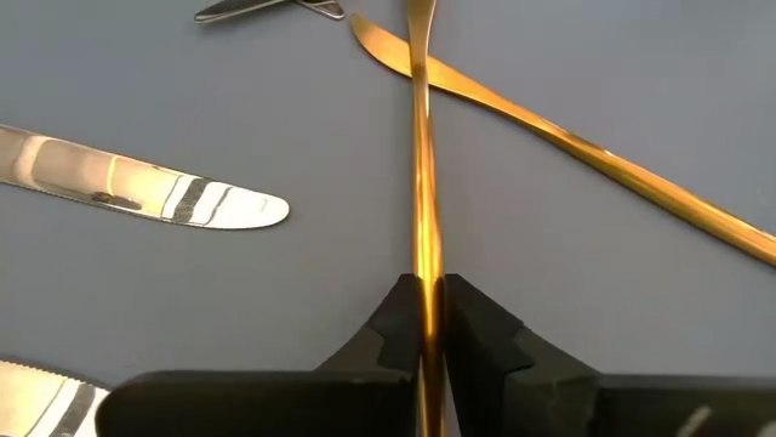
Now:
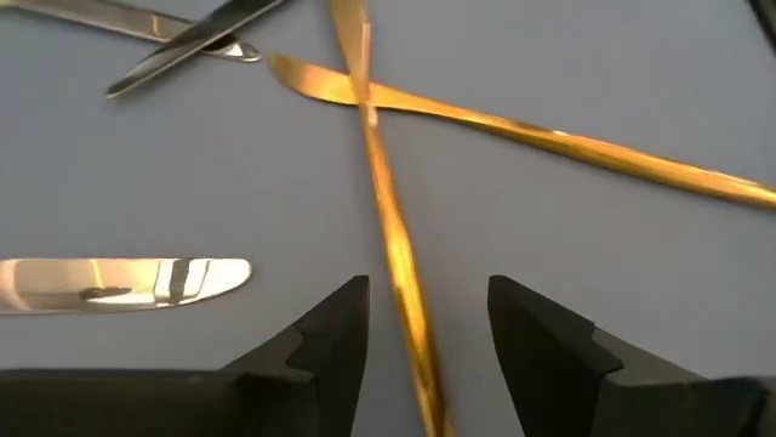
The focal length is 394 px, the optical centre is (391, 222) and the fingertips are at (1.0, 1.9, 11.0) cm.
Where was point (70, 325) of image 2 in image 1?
[74, 216]
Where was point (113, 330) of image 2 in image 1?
[114, 237]
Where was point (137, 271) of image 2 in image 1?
[152, 183]
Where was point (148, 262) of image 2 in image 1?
[167, 175]
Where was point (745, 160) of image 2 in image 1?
out of view
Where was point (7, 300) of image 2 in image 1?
[17, 174]
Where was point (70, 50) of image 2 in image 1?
out of view
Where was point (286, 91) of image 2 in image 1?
[356, 49]
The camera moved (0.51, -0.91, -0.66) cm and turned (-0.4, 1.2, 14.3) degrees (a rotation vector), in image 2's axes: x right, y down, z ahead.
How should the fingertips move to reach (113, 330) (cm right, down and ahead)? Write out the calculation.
In image 1: (114, 237)
Lens distortion: small
With the camera's turn undone = (114, 237) rotated by (0.4, -1.2, -14.3) degrees = (114, 304)
Parallax in y = 304 - 330 = -26 px
Pixels from centre = 304 - 222 = 82 px
Depth = (focal length * move down - pixels from centre * move ahead) / parallax = (394 * (-0.91) - 82 * (-0.66)) / (-26) = (-358.54 - (-54.12)) / (-26) = -304.42 / (-26) = 11.7 cm
Right of the camera ~ -8.4 cm
Down from the camera ~ 3.3 cm
Offset = (right, down, depth) - fingertips = (-8.4, 3.3, 11.7) - (1.0, 1.9, 11.0) = (-9.4, 1.4, 0.7) cm
If I closed now, would that point be between the fingertips? no
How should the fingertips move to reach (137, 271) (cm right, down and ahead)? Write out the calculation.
In image 1: (152, 183)
Lens distortion: small
With the camera's turn undone = (152, 183) rotated by (0.4, -1.2, -14.3) degrees = (138, 242)
Parallax in y = 242 - 271 = -29 px
Pixels from centre = 242 - 222 = 20 px
Depth = (focal length * move down - pixels from centre * move ahead) / parallax = (394 * (-0.91) - 20 * (-0.66)) / (-29) = (-358.54 - (-13.2)) / (-29) = -345.34 / (-29) = 11.9 cm
Right of the camera = (x - centre x) * depth / focal length = (137 - 391) * 11.9 / 394 = -7.7 cm
Down from the camera = (y - centre y) * depth / focal length = (271 - 222) * 11.9 / 394 = 1.5 cm
Offset = (right, down, depth) - fingertips = (-7.7, 1.5, 11.9) - (1.0, 1.9, 11.0) = (-8.7, -0.4, 0.9) cm
If I closed now, would that point be between the fingertips? no
